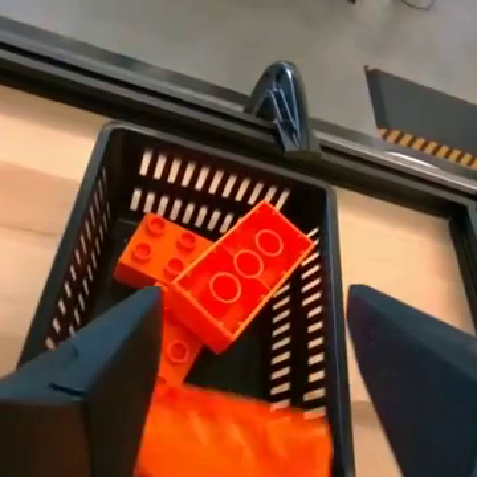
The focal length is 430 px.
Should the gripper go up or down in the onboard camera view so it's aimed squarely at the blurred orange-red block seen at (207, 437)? Down
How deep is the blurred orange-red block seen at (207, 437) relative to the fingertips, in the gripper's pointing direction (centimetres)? 2 cm
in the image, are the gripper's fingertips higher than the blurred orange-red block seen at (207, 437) Yes
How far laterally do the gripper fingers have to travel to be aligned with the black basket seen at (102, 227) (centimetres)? 7 cm to the left
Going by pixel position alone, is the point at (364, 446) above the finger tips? No
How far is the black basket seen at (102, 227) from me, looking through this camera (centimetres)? 21 cm
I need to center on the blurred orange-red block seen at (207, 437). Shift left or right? Left
